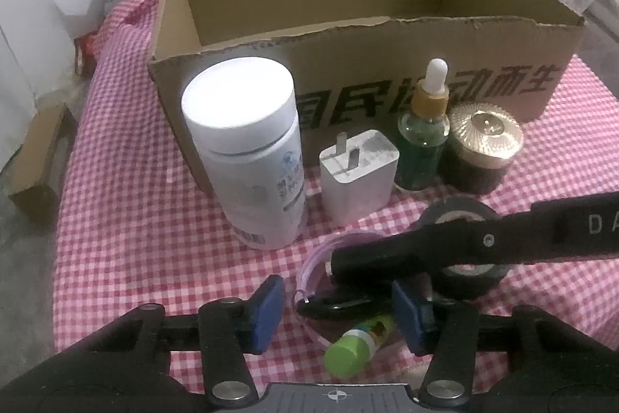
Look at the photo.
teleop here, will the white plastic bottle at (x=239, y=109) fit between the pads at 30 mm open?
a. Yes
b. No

b

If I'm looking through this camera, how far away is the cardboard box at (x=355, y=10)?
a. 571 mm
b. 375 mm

b

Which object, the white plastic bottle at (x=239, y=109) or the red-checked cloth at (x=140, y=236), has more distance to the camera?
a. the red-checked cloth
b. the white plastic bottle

a

